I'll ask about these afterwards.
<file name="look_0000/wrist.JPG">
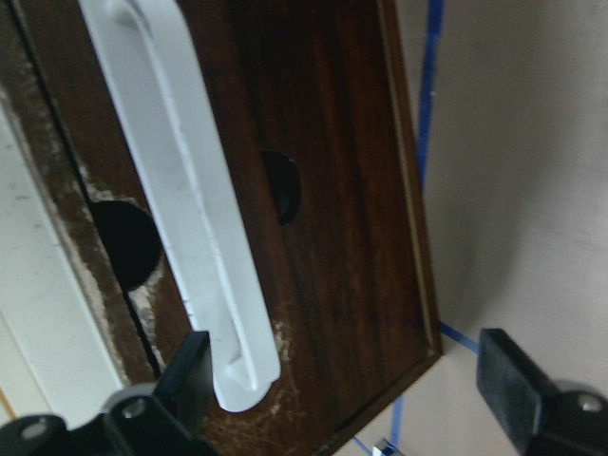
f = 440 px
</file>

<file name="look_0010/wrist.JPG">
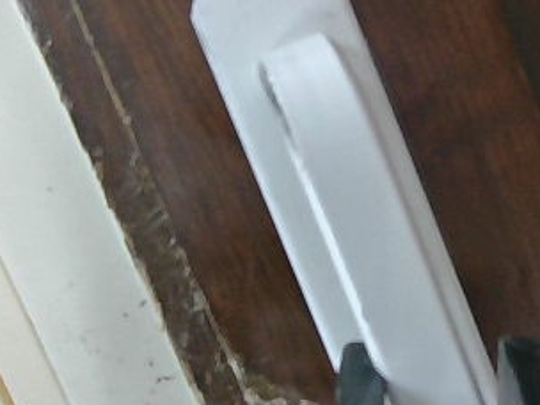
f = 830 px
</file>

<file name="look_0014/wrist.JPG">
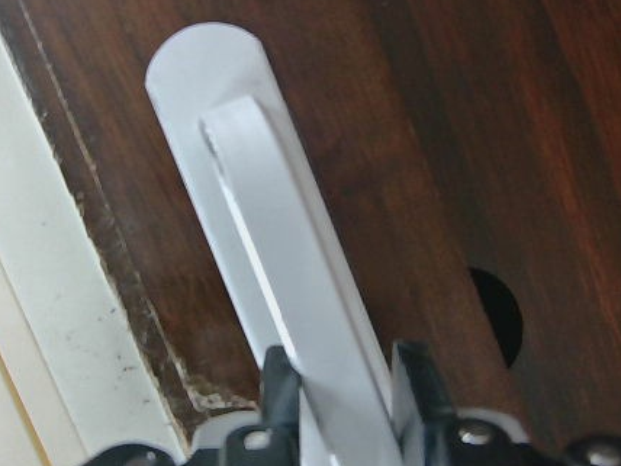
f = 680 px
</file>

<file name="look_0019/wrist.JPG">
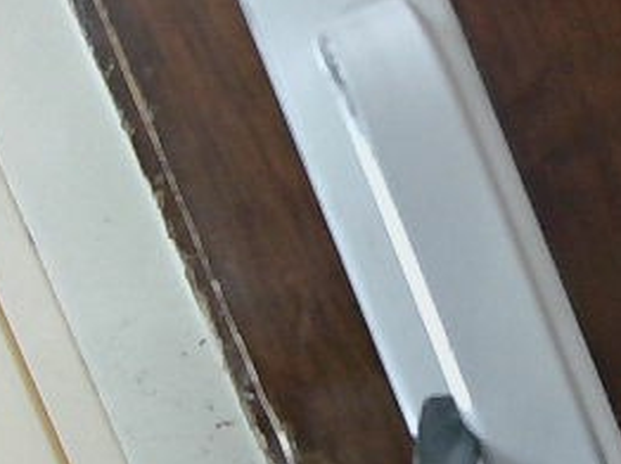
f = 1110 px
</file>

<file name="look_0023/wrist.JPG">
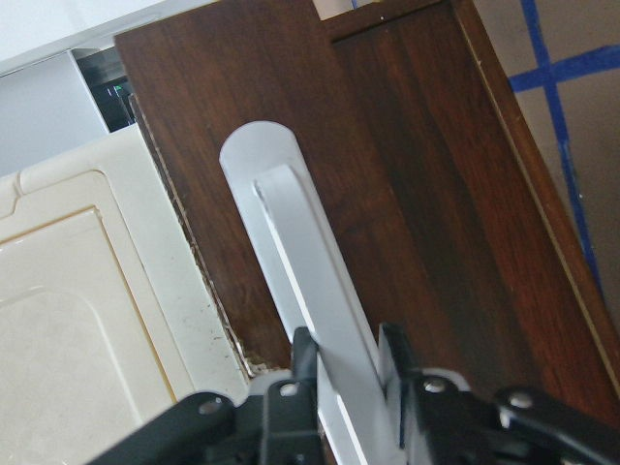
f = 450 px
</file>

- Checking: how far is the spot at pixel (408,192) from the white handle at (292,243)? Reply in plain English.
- They're about 12.8 cm apart.
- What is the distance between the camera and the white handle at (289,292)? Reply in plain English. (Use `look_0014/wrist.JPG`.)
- Looks like 14.6 cm.
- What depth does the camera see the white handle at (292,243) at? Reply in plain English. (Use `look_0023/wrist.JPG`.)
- It's 14.6 cm away.
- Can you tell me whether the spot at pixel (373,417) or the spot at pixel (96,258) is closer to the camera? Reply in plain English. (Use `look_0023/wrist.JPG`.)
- The spot at pixel (373,417), it seems.
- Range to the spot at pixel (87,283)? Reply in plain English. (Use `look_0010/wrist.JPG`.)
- It's roughly 19.8 cm from the lens.
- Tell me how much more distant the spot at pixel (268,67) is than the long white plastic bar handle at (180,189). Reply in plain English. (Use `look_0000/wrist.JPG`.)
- Looks like 3.9 cm.
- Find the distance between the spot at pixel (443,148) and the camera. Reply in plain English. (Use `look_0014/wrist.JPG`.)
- Close to 20.9 cm.
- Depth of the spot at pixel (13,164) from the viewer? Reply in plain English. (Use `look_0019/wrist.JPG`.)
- It's about 25.0 cm away.
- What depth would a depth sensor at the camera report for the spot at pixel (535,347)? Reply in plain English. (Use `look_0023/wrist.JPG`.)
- It's roughly 25.8 cm from the lens.
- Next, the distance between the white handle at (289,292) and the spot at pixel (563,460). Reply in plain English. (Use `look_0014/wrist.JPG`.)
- roughly 6.3 cm
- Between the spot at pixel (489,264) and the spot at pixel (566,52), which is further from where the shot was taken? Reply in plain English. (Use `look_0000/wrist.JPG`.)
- It would be the spot at pixel (489,264).
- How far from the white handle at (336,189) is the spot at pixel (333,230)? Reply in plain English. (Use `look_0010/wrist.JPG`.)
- Best guess: 0.7 cm.
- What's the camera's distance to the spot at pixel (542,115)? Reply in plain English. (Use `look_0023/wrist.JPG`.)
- Close to 25.0 cm.
